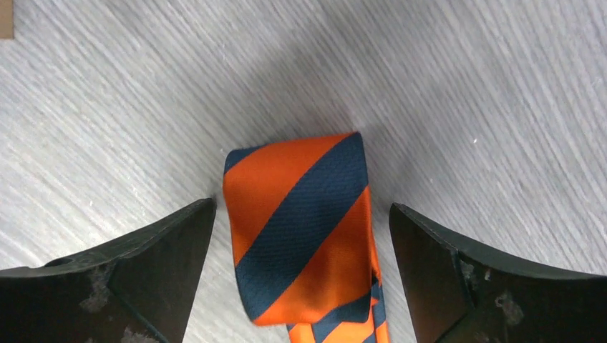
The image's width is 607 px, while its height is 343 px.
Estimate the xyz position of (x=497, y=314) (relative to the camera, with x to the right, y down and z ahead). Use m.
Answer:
(0.041, 0.030, 0.065)

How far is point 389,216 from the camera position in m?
0.148

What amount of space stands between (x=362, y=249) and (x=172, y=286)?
65mm

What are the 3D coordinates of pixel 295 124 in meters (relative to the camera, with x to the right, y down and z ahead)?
(-0.004, -0.021, 0.138)

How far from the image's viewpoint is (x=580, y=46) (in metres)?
0.124

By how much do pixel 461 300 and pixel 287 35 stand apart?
11.0 cm

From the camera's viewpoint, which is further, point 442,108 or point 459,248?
point 442,108

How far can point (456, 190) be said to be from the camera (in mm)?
149

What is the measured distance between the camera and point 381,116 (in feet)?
0.447

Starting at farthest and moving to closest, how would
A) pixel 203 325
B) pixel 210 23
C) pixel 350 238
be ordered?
pixel 203 325, pixel 210 23, pixel 350 238

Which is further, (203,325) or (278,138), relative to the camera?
(203,325)

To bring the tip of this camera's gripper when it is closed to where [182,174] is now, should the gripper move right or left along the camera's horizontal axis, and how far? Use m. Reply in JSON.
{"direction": "left", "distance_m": 0.056}

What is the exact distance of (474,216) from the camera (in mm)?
155

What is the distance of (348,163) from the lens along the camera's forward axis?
104 mm

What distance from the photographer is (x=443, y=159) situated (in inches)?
5.65

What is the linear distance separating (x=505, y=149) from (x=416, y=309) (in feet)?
0.278

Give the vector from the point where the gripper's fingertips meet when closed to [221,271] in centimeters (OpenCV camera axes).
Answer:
(-4.3, 3.8, 2.1)

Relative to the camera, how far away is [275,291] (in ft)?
0.353

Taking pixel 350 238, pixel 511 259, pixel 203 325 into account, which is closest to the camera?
pixel 511 259

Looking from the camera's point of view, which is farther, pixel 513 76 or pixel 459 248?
pixel 513 76

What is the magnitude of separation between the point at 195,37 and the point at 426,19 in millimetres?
93

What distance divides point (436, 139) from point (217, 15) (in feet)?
0.351

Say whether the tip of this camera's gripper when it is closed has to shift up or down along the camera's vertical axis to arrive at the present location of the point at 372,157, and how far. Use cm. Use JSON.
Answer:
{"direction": "up", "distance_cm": 2.4}

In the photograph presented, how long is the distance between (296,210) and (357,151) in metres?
0.029

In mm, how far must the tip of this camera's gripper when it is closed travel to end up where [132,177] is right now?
83

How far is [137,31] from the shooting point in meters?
0.125

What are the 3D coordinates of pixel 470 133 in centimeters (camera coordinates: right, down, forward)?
(7.4, -1.8, 13.9)
